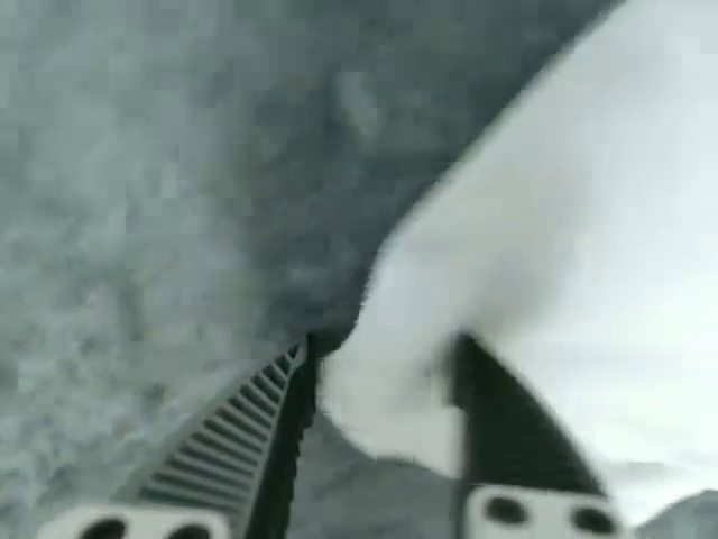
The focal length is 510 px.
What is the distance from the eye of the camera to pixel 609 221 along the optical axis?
10.7cm

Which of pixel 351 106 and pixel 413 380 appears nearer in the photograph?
pixel 351 106

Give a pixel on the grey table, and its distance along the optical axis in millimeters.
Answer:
(136, 168), 100 millimeters

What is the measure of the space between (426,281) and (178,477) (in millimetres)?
62

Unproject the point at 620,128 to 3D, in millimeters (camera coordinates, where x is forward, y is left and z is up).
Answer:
(99, -51, 27)

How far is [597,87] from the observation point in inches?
3.74

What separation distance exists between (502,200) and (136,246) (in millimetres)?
77

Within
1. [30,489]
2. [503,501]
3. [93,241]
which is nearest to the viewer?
[503,501]

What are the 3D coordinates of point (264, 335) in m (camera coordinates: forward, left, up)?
(0.120, 0.022, -0.015)

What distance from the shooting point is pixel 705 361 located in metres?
0.124

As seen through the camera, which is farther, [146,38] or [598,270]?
[598,270]

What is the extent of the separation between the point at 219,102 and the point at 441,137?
42mm

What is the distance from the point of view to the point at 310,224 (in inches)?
4.19

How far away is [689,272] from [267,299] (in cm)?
9.4

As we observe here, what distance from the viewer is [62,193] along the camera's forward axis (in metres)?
0.102

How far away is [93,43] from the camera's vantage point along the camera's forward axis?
0.089 metres

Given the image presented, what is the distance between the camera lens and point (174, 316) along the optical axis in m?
0.117

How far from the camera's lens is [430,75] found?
0.093 meters

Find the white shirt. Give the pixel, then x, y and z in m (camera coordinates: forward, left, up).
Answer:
(583,226), at (0.108, -0.048, 0.009)
